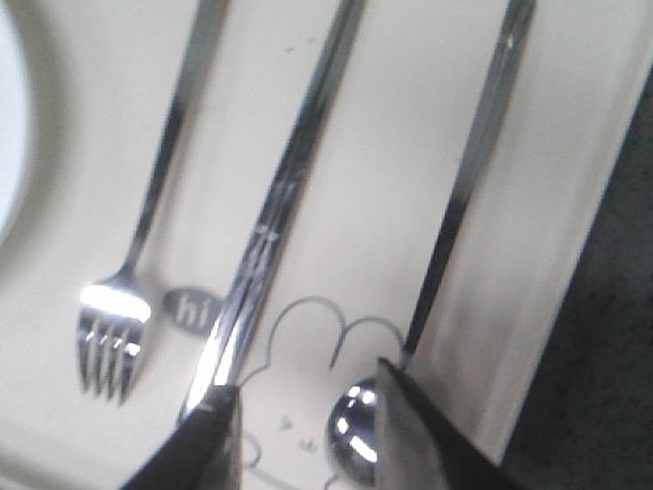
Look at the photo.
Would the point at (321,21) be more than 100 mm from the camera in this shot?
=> yep
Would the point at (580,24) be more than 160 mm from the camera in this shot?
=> yep
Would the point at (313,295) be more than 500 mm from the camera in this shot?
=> nope
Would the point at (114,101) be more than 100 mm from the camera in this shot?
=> yep
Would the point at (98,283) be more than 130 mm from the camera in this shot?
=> yep
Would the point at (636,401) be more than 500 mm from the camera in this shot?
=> nope
